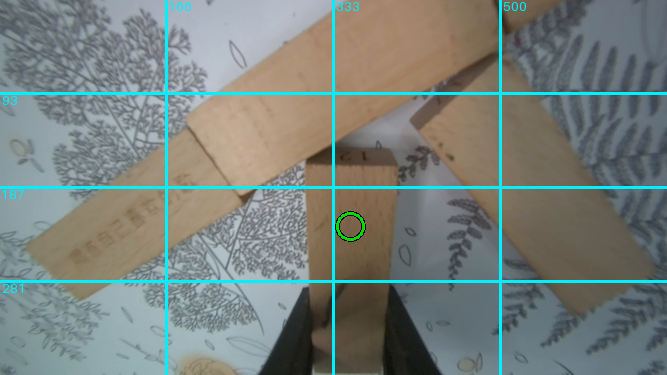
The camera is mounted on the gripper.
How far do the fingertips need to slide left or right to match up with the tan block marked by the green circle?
0.1 cm right

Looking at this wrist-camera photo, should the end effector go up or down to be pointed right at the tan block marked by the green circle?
up

